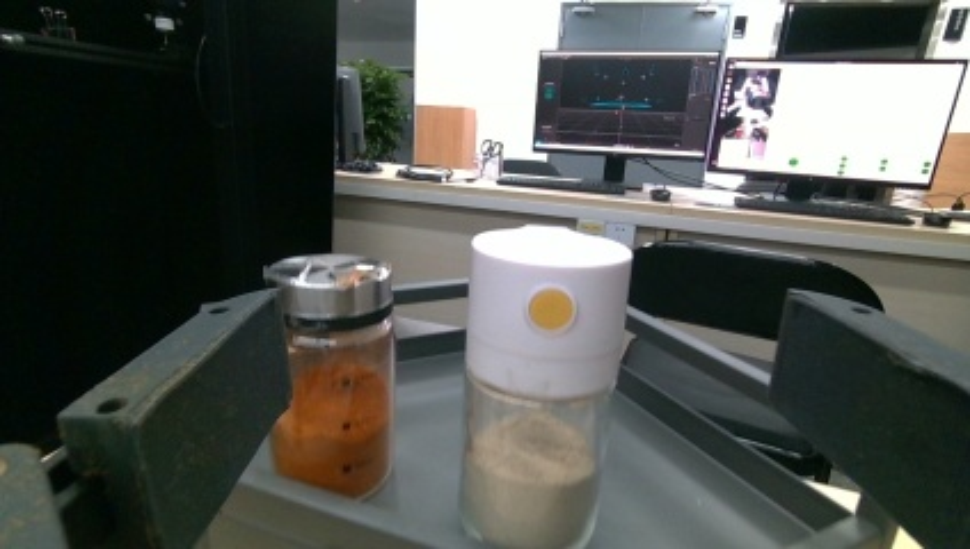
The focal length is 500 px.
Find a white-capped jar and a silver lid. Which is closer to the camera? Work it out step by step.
White-capped jar: at (550, 271), depth ≈ 17.8 cm
Silver lid: at (335, 284), depth ≈ 22.0 cm
Compare the depths: 17.8 < 22.0
Closer to the camera: white-capped jar
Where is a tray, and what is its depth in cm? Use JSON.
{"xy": [696, 492], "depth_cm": 28.0}
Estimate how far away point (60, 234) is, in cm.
124.0
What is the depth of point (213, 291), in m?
1.621
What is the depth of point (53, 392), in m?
1.306
